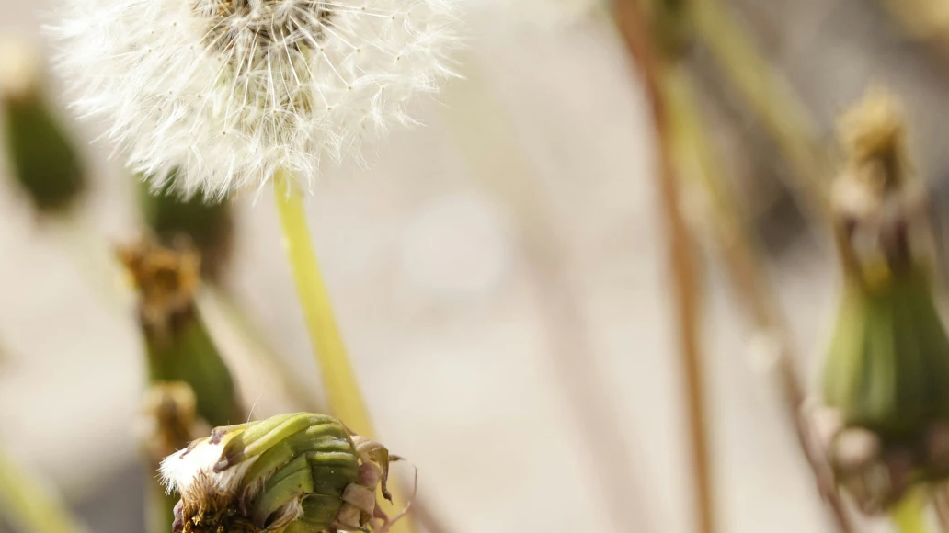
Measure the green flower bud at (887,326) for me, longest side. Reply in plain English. 1.6 in.
